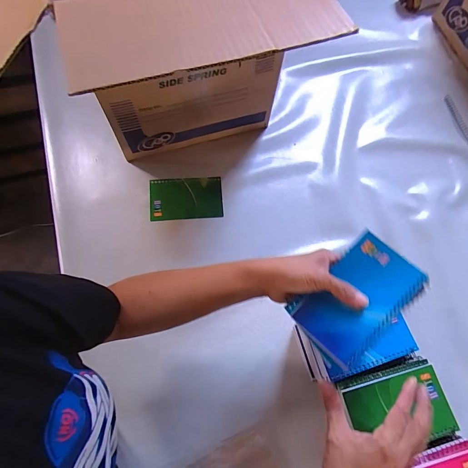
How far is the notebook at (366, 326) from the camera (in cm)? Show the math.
Edges: (397, 253), (315, 346)
Physical size ≈ 13.6 cm
Size in pixels = sqrt((397 - 315)^2 + (346 - 253)^2) = 124 px
Focal length ≈ 320 px
Depth = focal length * physical size / size in pixels = 320 * 13.6 / 124 = 35.1 cm
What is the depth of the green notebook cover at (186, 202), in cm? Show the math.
Edges: (149, 200), (222, 196)
Physical size ≈ 13.1 cm
Size in pixels = sqrt((222 - 149)^2 + (200 - 196)^2) = 73 px
Depth = focal length * physical size / size in pixels = 320 * 13.1 / 73 = 57.4 cm
